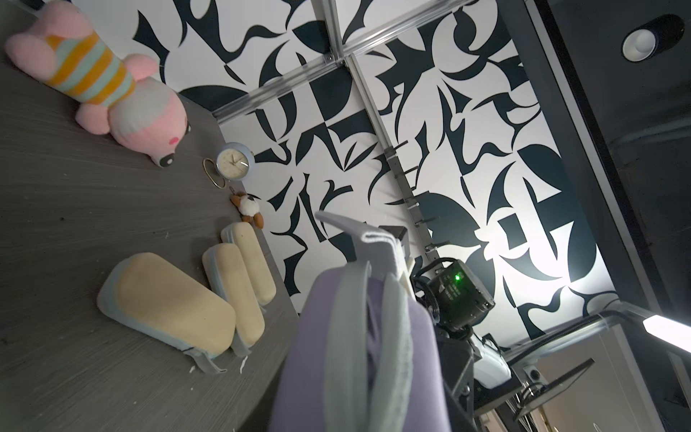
**Question:** From this vantage point, how far off is the point at (510, 129), in centimetres?
**Answer:** 74.0 centimetres

**Question:** Along the viewing direction, how far away is the point at (91, 161), in centimetres?
**Answer:** 31.9 centimetres

**Question:** Depth of the point at (514, 220) from the viewer, in centimetres?
**Answer:** 74.3 centimetres

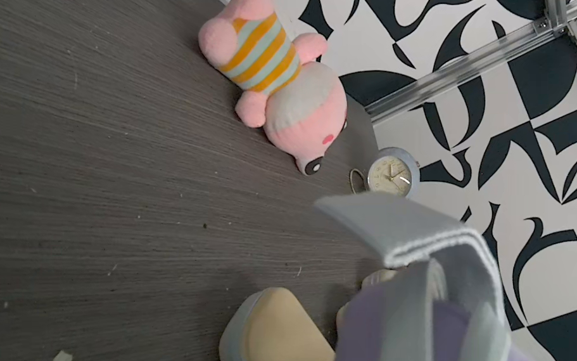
**Question:** From this vantage point, how far off is the point at (227, 229), in centimetres?
**Answer:** 42.7 centimetres

**Question:** Along the viewing direction, how far away is the point at (192, 341), in centimetres?
**Answer:** 35.7 centimetres

**Question:** Depth of the point at (75, 57) from the viewer, in centimetres?
**Answer:** 36.9 centimetres

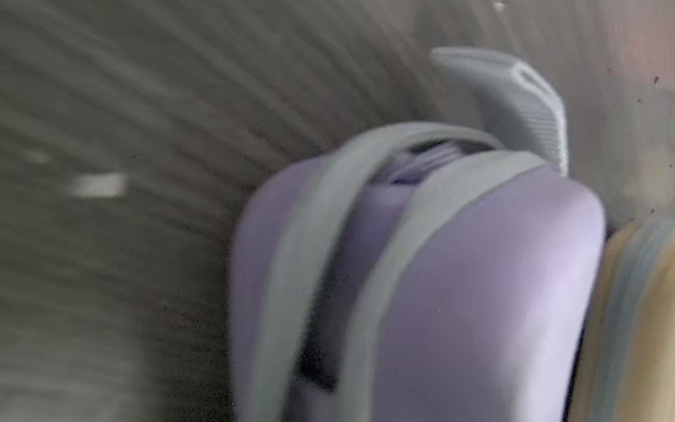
**Question:** From this vantage point, how far off is the point at (236, 163), in centimetres?
**Answer:** 8.9 centimetres

**Question:** Along the viewing direction, how far away is the point at (79, 141), in centimetres?
**Answer:** 7.0 centimetres

**Question:** Depth of the point at (141, 377) from the viewer, in centimetres?
**Answer:** 8.3 centimetres

